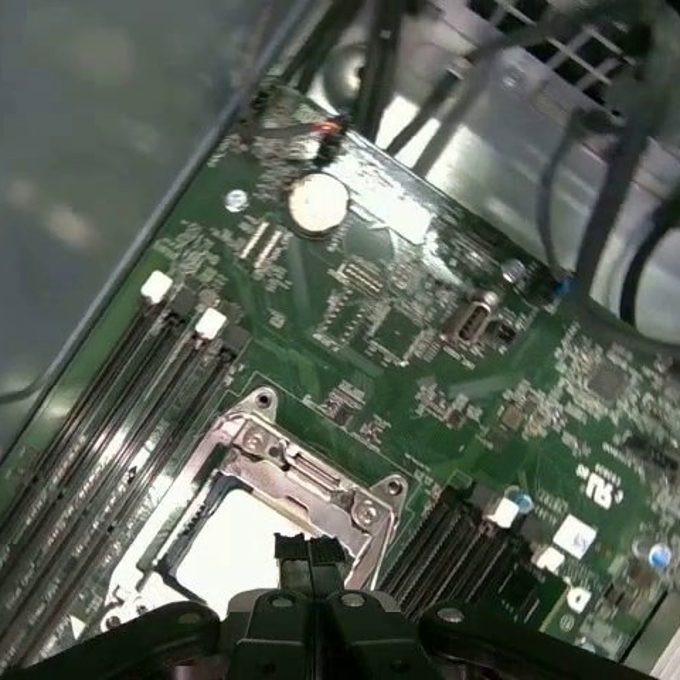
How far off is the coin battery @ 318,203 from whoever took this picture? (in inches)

7.5 inches

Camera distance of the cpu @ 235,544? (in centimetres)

19.0 centimetres

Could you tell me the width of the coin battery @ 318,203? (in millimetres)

20 millimetres

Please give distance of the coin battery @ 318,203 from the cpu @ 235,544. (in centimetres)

11.9 centimetres

